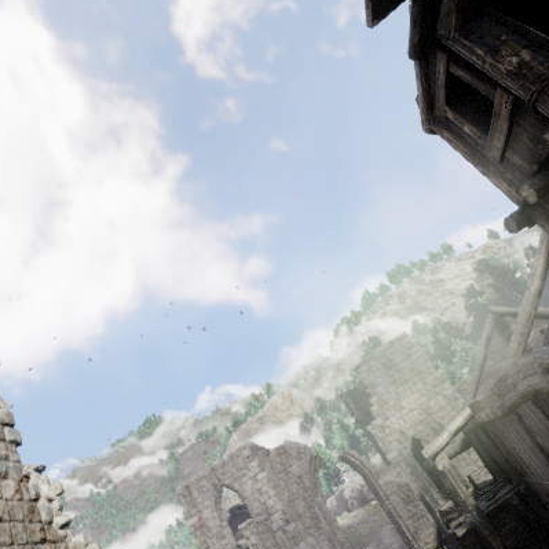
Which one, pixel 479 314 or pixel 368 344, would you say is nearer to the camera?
pixel 479 314

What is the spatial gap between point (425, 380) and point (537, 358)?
21692mm

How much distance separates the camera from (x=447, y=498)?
2826 cm

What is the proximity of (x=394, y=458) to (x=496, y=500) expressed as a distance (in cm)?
1169

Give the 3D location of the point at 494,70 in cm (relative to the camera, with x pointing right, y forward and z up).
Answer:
(294, 616, 274)

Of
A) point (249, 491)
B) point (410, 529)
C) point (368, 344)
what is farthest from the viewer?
point (368, 344)

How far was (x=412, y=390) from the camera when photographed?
29.5m

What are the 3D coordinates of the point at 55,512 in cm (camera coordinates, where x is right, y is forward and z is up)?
(-618, 1195, -671)

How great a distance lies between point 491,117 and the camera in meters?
7.57

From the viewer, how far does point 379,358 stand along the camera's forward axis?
30.9 metres

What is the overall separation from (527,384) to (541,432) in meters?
2.25

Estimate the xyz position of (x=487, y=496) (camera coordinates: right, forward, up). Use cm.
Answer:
(868, 1852, -911)

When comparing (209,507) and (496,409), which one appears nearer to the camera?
(496,409)

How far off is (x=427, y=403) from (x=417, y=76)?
82.0 ft

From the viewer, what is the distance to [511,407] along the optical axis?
12.7 metres

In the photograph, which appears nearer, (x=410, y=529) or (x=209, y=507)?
(x=410, y=529)

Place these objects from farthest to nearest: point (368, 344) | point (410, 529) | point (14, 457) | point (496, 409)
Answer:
point (368, 344) → point (410, 529) → point (496, 409) → point (14, 457)

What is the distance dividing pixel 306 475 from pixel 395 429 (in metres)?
6.44

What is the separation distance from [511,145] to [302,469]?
26.1m

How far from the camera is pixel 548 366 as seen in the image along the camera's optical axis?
8807 mm

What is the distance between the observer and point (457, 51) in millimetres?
6538

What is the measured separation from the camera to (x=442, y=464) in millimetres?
17065

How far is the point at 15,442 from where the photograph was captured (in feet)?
30.0
